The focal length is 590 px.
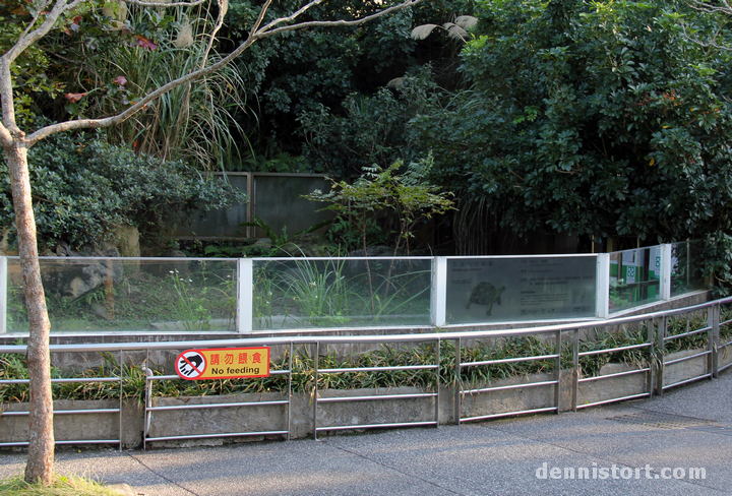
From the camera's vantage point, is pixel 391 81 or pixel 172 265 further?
pixel 391 81

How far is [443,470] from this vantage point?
4.77m

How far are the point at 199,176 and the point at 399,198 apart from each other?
336 cm

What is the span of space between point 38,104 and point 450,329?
7.00m

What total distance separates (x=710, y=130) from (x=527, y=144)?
2334mm

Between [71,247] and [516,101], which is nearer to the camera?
[71,247]

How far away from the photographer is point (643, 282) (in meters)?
8.43

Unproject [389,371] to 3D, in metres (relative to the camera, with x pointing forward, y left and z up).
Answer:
(6.15, -0.25, -1.29)

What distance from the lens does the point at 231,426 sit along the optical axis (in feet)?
18.0

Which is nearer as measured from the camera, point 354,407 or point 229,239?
point 354,407

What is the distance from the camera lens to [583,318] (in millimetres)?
7574

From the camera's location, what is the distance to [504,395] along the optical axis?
627cm

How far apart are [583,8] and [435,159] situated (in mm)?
3071

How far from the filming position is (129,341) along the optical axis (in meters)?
6.09

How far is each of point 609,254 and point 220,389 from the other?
200 inches

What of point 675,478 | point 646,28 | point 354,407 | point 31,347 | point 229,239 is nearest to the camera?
point 31,347

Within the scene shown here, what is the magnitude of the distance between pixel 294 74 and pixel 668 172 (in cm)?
825

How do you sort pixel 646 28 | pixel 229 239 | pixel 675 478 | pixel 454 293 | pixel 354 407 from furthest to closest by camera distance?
pixel 229 239 → pixel 646 28 → pixel 454 293 → pixel 354 407 → pixel 675 478

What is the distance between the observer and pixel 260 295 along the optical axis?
6328 millimetres

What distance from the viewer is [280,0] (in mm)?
11742

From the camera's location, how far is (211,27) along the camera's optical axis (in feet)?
34.8

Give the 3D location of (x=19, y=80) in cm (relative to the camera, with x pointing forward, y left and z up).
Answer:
(706, 414, 200)

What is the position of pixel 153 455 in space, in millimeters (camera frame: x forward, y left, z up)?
(5121, 1849, -1805)
